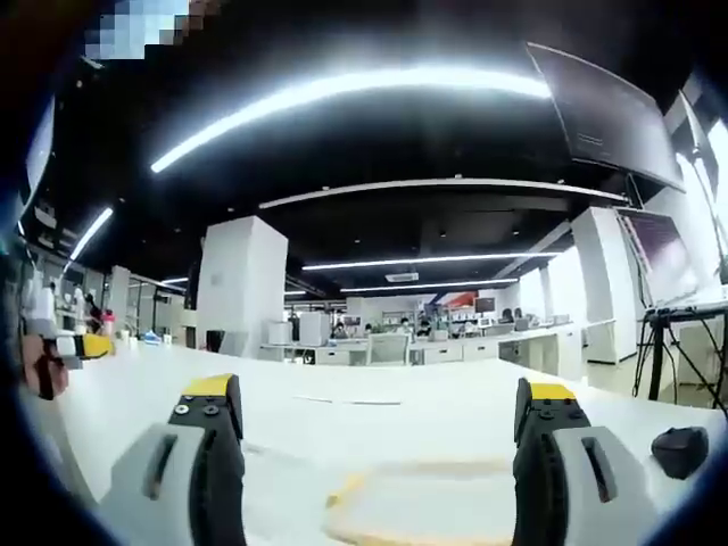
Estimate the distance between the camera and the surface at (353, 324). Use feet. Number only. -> 17.3
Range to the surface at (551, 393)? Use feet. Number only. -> 0.2
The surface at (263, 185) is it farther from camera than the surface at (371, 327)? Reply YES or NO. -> NO
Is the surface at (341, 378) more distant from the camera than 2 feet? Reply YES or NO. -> YES
